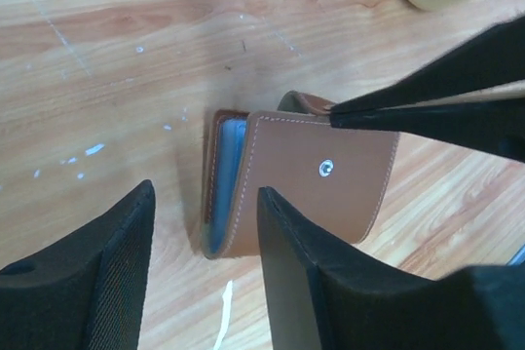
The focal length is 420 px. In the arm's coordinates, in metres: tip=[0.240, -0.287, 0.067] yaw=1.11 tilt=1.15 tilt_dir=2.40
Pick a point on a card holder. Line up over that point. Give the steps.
Card holder: at (323, 163)
Spot straight below the gripper: (143, 202)
Offset right in the picture ≈ 0.074 m
Offset up in the picture ≈ 0.021 m
Picture right, in the arm's axes = (cos(yaw), sin(yaw)) = (cos(1.11), sin(1.11)) = (0.445, 0.896)
Picture up, in the arm's axes = (-sin(yaw), cos(yaw)) = (-0.896, 0.445)
Move = offset right × picture right + offset up × picture up = 0.074 × (0.445, 0.896) + 0.021 × (-0.896, 0.445) = (0.014, 0.076) m
Goal = tip + move = (0.240, -0.287) + (0.014, 0.076) = (0.254, -0.211) m
Length of the move = √(0.014² + 0.076²) = 0.077 m
Lined up before moving (within 0.02 m)? 0.077 ≥ 0.02, so no
